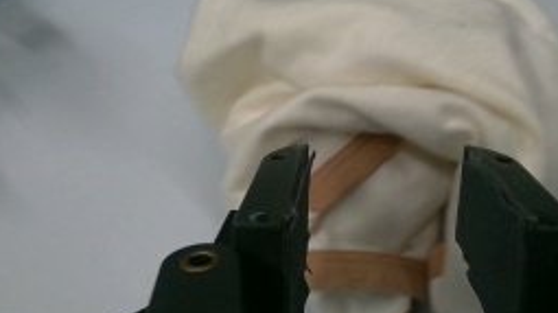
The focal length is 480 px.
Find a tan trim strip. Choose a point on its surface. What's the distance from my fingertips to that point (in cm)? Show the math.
Where the fingertips would meet: pixel (376, 174), depth ≈ 11.2 cm
Tan trim strip: pixel (344, 270), depth ≈ 14.3 cm
Ahead = object depth − fingertip depth = 14.3 − 11.2 = 3.1 cm
Right of the fingertips ≈ -0.7 cm
Down from the fingertips ≈ 3.1 cm
Distance = √(ahead² + right² + down²) = √(3.1² + (-0.7)² + 3.1²) = 4.4 cm
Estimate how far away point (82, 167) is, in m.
0.233
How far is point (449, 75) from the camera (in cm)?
12.4
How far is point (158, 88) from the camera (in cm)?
25.8
